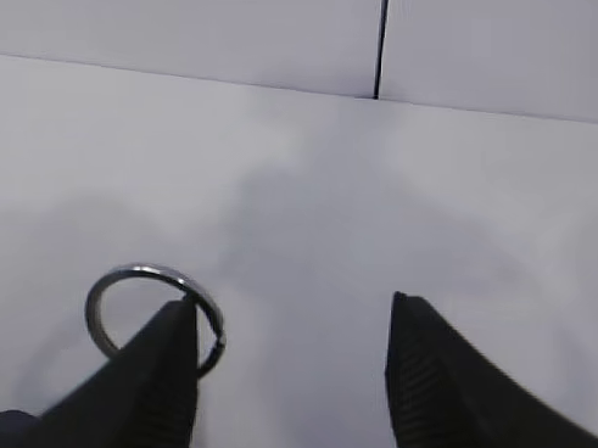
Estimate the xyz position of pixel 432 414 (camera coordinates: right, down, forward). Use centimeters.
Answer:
(2.0, 2.9, 9.3)

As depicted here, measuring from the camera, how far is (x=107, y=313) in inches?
12.66

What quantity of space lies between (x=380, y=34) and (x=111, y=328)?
0.228 m

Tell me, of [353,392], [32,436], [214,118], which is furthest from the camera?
[214,118]

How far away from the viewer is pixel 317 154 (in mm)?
379

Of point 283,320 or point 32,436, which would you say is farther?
point 283,320

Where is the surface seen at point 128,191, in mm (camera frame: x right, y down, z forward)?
(-105, -20, 369)

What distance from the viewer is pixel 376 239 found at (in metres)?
0.342

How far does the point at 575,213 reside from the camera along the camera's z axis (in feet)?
1.121

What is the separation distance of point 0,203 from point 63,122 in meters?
0.072

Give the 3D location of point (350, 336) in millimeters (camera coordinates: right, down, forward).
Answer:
(26, 58, 308)

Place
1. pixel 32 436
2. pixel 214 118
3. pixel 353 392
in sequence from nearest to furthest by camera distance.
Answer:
pixel 32 436
pixel 353 392
pixel 214 118

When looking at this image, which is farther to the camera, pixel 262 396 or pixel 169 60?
pixel 169 60

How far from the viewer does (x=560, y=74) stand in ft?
1.160

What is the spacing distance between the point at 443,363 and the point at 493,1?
283 mm

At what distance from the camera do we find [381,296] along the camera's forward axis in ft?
1.052

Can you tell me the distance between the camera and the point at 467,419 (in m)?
0.077

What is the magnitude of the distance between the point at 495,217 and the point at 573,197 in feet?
0.156

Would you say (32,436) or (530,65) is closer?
(32,436)

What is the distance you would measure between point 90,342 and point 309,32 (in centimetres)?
22.0

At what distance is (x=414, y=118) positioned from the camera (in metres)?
0.392

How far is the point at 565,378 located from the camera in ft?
0.953

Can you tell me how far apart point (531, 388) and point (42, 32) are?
0.380m
